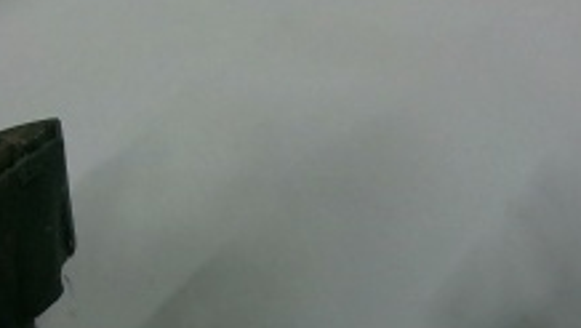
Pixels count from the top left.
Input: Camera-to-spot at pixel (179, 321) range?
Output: I'd say 4.5 inches.
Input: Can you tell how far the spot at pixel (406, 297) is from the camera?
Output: Approximately 4.6 inches.
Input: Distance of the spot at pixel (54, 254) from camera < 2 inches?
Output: nope
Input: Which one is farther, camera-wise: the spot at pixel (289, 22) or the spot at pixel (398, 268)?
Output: Probably the spot at pixel (289, 22).
